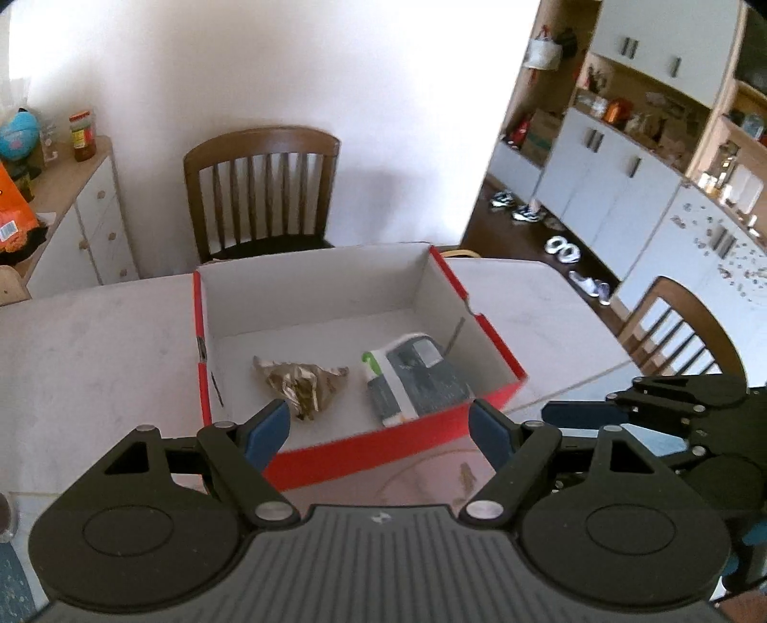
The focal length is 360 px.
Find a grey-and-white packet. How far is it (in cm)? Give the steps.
Pixel: (412, 379)
Edges: (367, 393), (450, 364)
Size in pixels = √((450 − 367)² + (393 − 364)²) = 88 px
True size ≈ 9.2 cm
Distance = focal length × true size ÷ size in pixels = 360 × 9.2 ÷ 88 = 37.6 cm
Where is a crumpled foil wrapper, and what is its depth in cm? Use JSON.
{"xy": [300, 384], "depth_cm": 34.5}
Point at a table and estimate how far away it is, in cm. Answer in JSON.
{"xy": [96, 345], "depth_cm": 35.6}
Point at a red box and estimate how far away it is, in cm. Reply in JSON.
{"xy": [397, 439], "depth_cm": 28.5}
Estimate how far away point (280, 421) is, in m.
0.118
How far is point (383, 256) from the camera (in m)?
0.418
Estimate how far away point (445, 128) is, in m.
1.081
